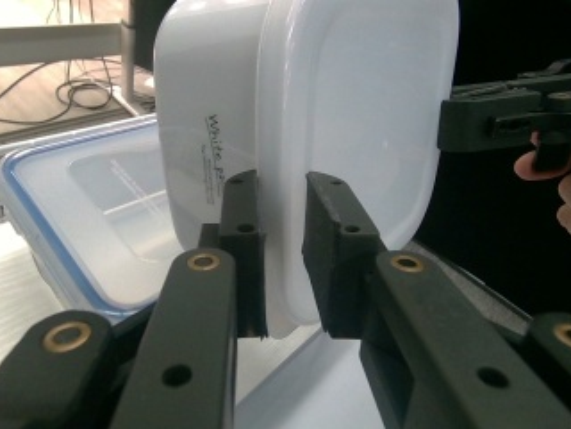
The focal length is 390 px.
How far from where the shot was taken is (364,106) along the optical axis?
0.546 ft

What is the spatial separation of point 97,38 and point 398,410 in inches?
75.01

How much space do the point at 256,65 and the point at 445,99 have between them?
115mm

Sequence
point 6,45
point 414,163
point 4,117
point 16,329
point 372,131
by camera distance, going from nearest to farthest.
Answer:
1. point 372,131
2. point 414,163
3. point 16,329
4. point 6,45
5. point 4,117

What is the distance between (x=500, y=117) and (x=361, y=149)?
0.218ft

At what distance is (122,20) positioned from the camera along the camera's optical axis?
1621 mm

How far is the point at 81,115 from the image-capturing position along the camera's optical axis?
1.716 m

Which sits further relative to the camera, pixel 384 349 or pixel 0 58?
pixel 0 58

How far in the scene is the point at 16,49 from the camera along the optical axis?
54.34 inches

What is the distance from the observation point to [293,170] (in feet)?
0.383

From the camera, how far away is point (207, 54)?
135 millimetres

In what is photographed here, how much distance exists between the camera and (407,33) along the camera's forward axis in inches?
6.47

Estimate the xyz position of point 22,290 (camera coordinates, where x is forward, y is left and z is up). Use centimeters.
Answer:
(40.3, 29.0, -8.3)

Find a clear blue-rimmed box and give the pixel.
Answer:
(79, 222)

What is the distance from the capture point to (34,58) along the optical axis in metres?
1.445

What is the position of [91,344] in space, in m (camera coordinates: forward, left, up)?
(0.056, 0.029, -0.020)

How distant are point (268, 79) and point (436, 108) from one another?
0.390 ft

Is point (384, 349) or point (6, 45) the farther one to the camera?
point (6, 45)
